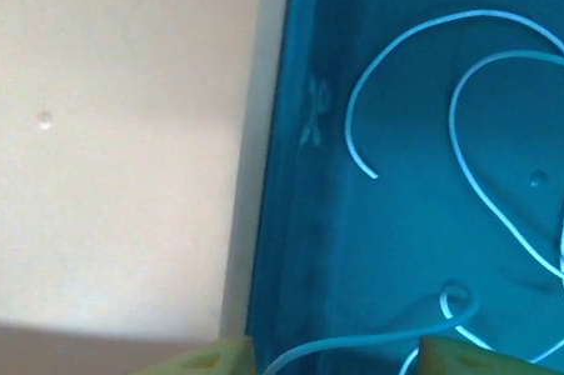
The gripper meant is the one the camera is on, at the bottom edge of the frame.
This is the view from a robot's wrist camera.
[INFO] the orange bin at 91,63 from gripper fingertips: 130 mm.
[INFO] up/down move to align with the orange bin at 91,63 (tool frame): Up 35 mm.
